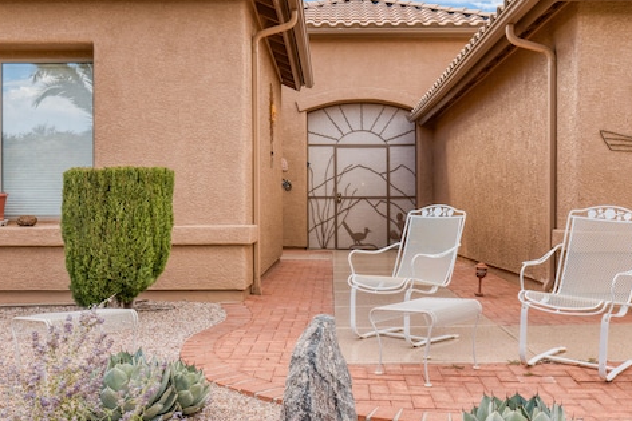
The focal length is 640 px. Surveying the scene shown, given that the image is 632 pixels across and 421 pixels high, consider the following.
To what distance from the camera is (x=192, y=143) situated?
20.9 ft

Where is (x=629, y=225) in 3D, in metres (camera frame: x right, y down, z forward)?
(2.33, 0.11, 4.72)

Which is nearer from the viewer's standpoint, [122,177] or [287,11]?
[122,177]

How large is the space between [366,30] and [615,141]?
318 inches

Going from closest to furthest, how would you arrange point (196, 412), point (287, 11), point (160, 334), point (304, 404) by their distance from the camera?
point (304, 404), point (196, 412), point (160, 334), point (287, 11)

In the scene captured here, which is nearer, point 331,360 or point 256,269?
point 331,360

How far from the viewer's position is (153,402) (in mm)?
2901

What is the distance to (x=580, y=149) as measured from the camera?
19.4 ft

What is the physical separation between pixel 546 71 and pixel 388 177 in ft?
22.9

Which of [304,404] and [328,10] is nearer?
[304,404]

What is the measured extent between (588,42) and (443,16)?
8615mm

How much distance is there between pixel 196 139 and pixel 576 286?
375 cm

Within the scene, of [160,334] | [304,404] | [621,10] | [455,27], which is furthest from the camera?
[455,27]

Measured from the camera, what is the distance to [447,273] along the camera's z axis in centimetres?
504

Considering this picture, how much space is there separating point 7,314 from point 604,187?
5.54 meters

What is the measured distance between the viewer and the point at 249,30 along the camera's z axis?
675 centimetres

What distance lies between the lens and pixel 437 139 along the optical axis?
1305cm

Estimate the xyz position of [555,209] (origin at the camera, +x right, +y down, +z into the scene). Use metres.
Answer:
(2.42, -0.01, 6.45)

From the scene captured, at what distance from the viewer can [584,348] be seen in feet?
14.5

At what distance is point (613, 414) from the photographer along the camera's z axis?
10.2 feet

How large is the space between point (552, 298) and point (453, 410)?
5.08ft

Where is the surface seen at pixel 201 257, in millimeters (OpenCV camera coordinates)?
(-1132, 463, 6373)

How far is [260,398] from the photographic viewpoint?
11.1 ft
